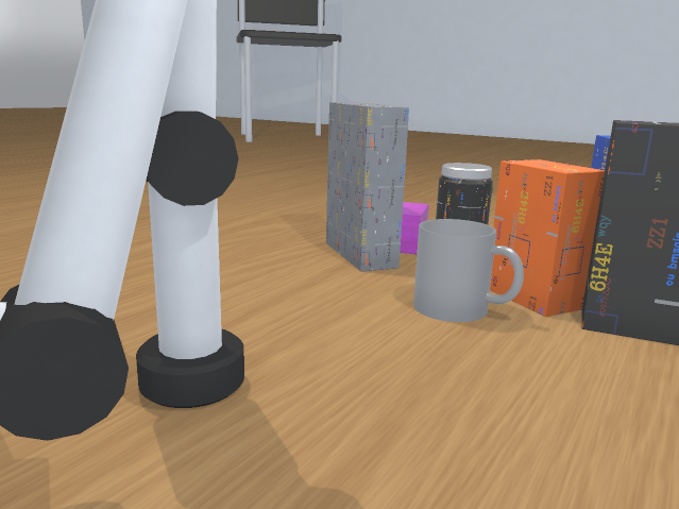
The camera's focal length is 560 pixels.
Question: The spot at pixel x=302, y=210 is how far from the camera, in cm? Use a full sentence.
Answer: The picture puts the spot at pixel x=302, y=210 at a depth of 114.3 cm.

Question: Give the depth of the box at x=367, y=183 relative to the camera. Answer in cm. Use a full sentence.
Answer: The camera sees the box at x=367, y=183 at a depth of 74.3 cm.

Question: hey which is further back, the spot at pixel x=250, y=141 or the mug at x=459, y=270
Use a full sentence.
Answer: Comparing how far the spot at pixel x=250, y=141 and the mug at x=459, y=270 are from the camera, the farther is the spot at pixel x=250, y=141.

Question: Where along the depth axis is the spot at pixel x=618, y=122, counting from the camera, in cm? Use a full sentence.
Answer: From the lens, the spot at pixel x=618, y=122 is about 54.7 cm away.

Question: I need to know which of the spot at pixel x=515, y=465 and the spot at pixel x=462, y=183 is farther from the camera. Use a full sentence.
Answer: Comparing the spot at pixel x=515, y=465 with the spot at pixel x=462, y=183, the object at greater depth is the spot at pixel x=462, y=183.

